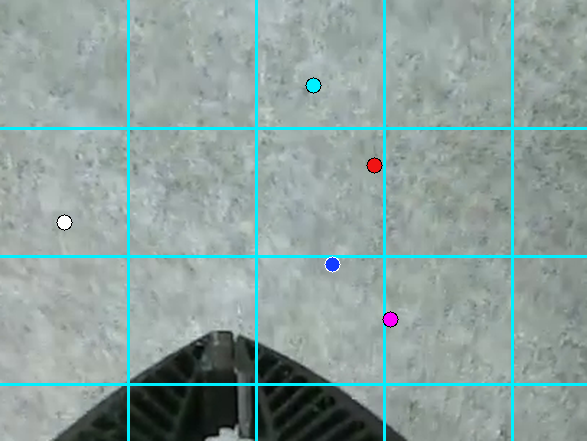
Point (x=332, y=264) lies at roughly 23 centimetres from the camera.
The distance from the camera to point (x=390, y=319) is 24 centimetres.
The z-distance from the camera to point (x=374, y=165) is 23 centimetres.
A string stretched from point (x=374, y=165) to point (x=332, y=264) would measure 4 centimetres.
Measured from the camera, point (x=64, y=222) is 23 centimetres away.
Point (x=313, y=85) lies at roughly 22 centimetres from the camera.
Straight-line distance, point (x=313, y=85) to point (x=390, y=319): 9 centimetres.
